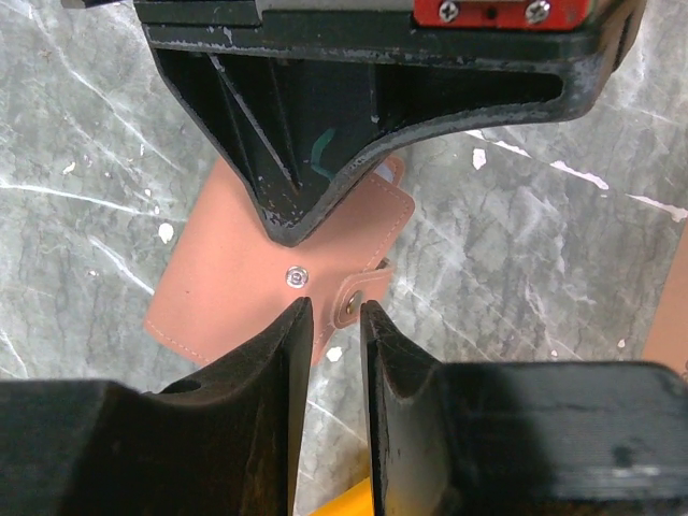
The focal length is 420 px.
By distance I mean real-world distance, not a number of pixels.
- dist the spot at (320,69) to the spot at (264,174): 2 in.
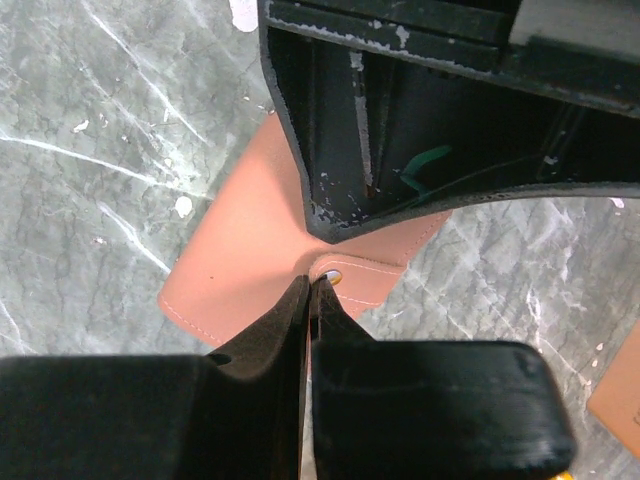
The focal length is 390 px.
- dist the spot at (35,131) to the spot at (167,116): 2 in.
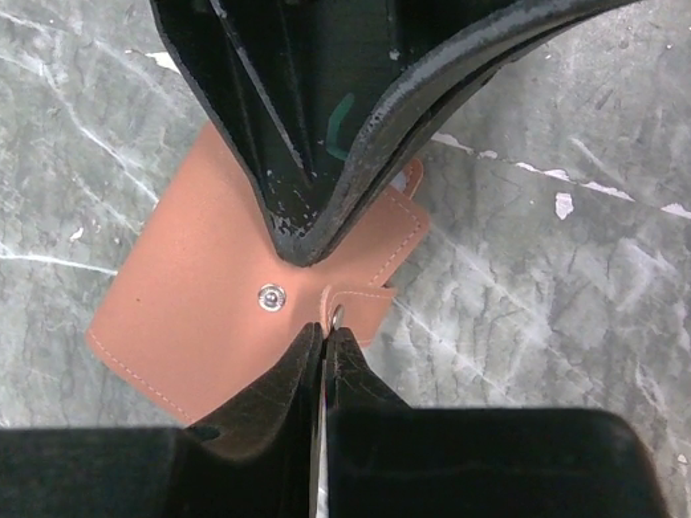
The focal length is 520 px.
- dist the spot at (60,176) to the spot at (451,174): 6 in.
